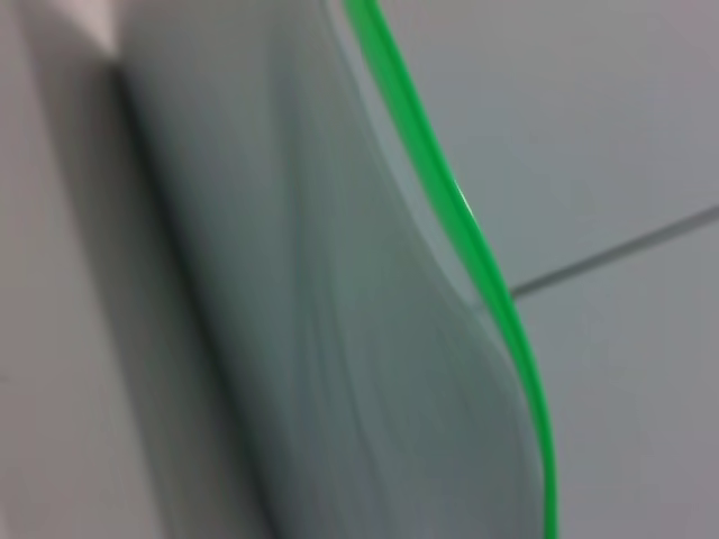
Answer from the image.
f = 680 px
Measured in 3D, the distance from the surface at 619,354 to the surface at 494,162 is 12.5 cm.
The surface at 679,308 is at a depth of 35.9 cm.
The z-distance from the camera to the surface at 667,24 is 38.7 cm.
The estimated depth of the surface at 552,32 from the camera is 39.8 cm.
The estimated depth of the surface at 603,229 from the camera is 37.1 cm.
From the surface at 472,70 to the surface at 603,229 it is 12.0 cm.
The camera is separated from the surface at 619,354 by 36.0 cm.
